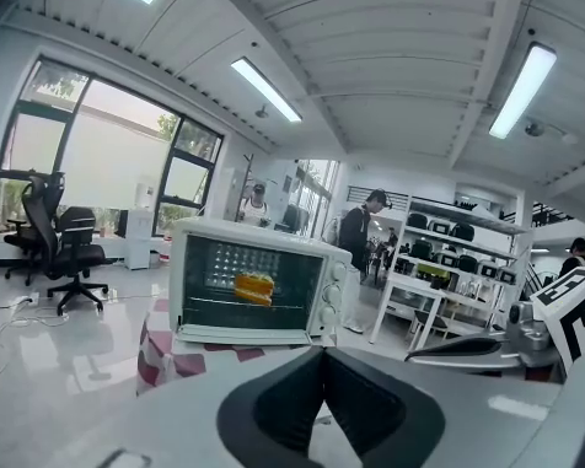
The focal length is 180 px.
<question>From where this photo was taken, how far away is the toaster oven at pixel (253,285) in m? Format: JSON</question>
<answer>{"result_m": 0.46}</answer>
<question>Which sits closer to the camera, the spot at (146,295) or the spot at (419,232), in this frame? Format: JSON</question>
<answer>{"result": "spot at (146,295)"}</answer>
<question>Let me know the depth of the spot at (396,326). Report lengths in m. Format: JSON</question>
<answer>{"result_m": 2.04}</answer>
<question>The spot at (354,175): how much farther than the spot at (227,168) in m? Format: JSON</question>
<answer>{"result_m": 0.67}</answer>
<question>camera to the spot at (239,187) distance pls
Report lengths in m. Format: JSON</question>
<answer>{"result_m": 3.66}</answer>
<question>What distance is the spot at (219,151) from the camera at in m? Format: JSON</question>
<answer>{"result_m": 3.65}</answer>
